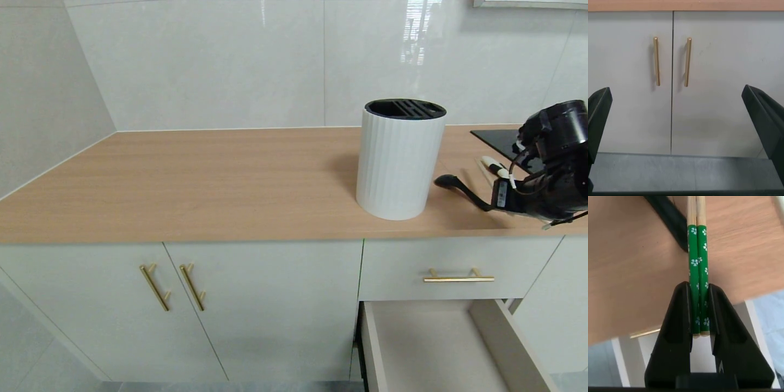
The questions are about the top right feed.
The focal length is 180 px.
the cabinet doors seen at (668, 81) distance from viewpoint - 20.4 in
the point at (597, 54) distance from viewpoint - 17.2 in
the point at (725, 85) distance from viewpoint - 21.5 in
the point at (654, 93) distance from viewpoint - 21.5 in
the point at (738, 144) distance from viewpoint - 31.0 in
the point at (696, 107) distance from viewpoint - 23.8 in
